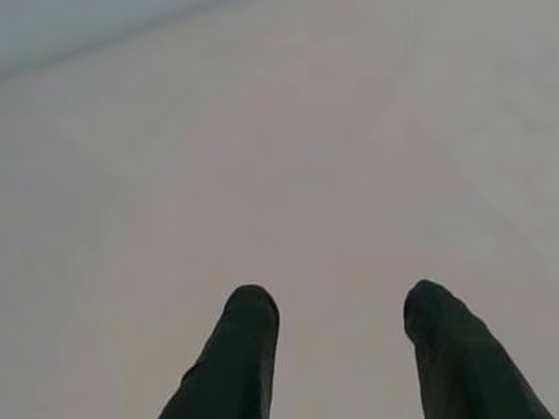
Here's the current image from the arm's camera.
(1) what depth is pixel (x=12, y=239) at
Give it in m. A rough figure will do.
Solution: Looks like 0.60 m.
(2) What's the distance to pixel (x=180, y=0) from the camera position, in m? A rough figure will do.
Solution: Close to 0.87 m.
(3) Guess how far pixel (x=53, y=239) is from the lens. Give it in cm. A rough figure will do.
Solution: Maybe 58 cm.
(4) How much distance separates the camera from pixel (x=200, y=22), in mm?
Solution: About 848 mm.
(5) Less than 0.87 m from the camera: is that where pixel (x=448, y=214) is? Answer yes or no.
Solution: Yes.
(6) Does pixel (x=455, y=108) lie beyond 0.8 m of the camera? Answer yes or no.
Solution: No.
